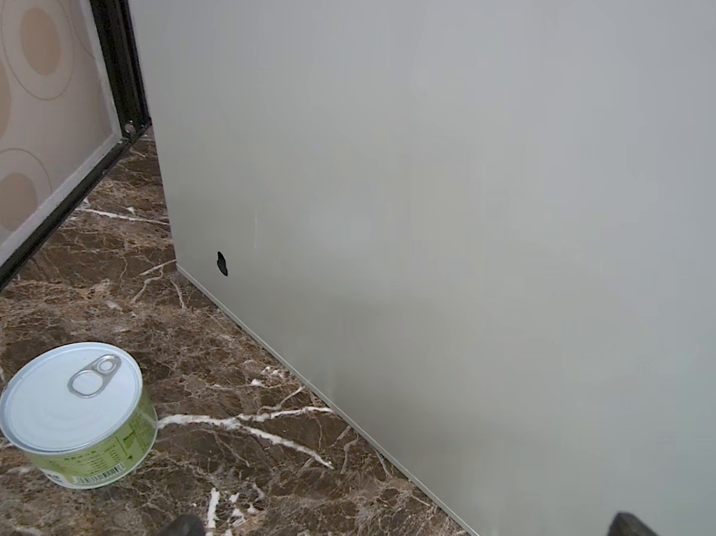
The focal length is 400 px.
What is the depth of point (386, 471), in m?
0.349
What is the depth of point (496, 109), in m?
0.151
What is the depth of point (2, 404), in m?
0.247
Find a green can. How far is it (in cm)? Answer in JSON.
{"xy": [75, 407], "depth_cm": 25.9}
